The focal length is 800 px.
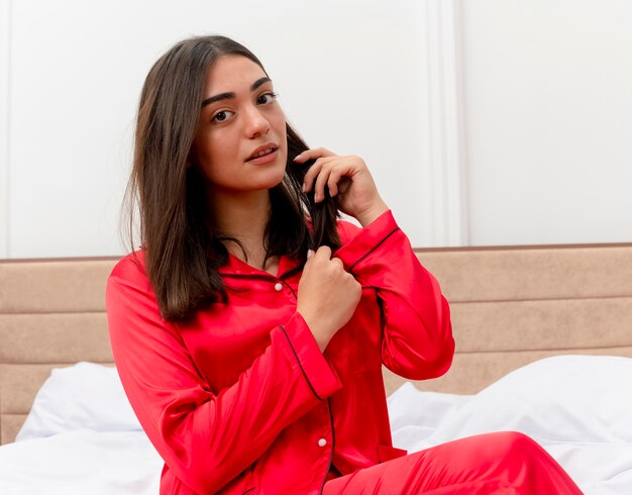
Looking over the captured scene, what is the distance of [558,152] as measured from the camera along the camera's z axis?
291 centimetres

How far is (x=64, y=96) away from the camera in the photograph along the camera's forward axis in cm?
300

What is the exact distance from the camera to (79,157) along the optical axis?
9.82 ft

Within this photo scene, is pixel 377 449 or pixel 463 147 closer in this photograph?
pixel 377 449

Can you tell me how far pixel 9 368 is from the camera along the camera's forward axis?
2.83 meters

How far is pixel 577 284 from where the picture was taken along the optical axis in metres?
2.75

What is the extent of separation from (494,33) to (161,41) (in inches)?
48.7

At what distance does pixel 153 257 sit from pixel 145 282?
0.05 metres

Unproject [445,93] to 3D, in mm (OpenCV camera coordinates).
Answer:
(470, -558, 2895)

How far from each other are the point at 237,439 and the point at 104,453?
1.18 m

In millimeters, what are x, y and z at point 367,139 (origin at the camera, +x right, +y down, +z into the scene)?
(192, -396, 2941)

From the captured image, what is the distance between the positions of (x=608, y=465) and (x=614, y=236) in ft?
4.20

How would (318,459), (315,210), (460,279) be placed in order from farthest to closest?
(460,279), (315,210), (318,459)

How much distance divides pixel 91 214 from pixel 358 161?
1.75 meters

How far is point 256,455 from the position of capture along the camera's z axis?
124cm

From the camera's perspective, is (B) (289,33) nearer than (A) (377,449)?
No

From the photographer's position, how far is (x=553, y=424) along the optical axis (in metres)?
2.12

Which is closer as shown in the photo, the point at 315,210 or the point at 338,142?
the point at 315,210

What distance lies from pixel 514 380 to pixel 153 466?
1.04 metres

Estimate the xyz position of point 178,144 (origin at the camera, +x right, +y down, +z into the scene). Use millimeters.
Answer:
(-238, -177, 1376)

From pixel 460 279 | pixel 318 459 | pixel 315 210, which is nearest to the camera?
pixel 318 459

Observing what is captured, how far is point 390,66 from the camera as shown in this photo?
294 centimetres

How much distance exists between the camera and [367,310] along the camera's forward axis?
146 cm
